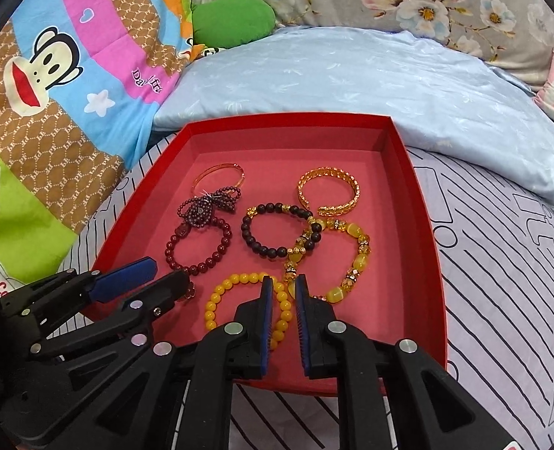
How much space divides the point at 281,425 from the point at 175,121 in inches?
15.93

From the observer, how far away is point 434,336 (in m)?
0.089

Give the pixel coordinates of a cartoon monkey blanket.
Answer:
(58, 73)

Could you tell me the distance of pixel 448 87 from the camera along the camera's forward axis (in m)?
0.293

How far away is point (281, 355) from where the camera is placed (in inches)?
5.25

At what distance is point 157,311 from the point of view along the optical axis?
0.105 m

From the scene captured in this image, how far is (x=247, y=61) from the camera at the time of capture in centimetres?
44.8

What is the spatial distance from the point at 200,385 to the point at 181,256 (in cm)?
15.9

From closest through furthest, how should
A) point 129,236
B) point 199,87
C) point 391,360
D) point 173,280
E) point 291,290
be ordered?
point 391,360
point 173,280
point 291,290
point 129,236
point 199,87

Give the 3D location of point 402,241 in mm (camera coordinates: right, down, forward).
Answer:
(99, 13, 164)

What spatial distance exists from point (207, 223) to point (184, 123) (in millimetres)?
212

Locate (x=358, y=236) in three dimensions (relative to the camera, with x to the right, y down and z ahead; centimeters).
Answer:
(6.4, 0.9, 17.4)

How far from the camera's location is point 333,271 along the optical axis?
0.540 ft

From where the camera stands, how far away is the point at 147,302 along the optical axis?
104 mm

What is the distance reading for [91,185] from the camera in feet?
0.918

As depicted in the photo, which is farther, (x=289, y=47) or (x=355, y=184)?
(x=289, y=47)

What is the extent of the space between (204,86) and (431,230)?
0.425 m

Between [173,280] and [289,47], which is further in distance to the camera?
[289,47]
